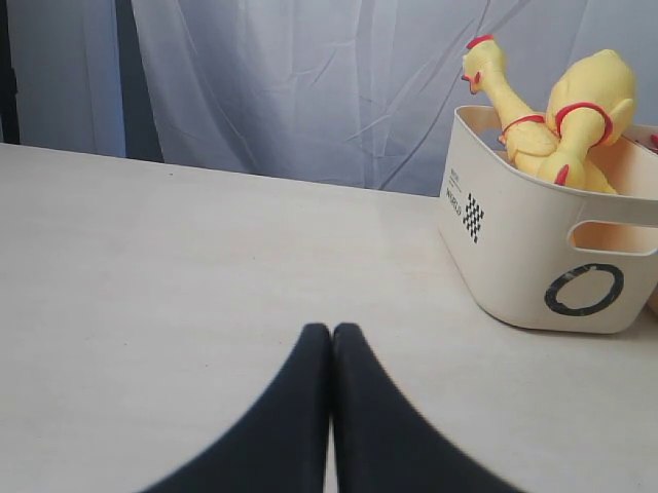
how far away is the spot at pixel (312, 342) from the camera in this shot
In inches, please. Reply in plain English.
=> The camera sees the spot at pixel (312, 342) at a depth of 4.1 inches.
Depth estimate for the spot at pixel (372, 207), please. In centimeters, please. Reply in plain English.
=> The spot at pixel (372, 207) lies at roughly 65.5 centimeters from the camera.
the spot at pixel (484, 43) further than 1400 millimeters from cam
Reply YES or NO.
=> NO.
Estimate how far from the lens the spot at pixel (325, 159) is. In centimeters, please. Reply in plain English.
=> The camera is separated from the spot at pixel (325, 159) by 86.8 centimeters.
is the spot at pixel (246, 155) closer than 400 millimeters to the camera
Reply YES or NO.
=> NO.
